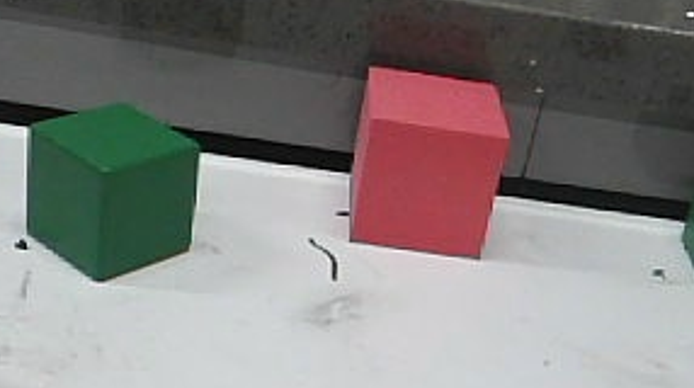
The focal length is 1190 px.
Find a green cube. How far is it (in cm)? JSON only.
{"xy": [110, 173], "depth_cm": 44.1}
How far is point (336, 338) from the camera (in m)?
0.456
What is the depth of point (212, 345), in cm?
43.8
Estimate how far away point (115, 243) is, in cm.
45.9
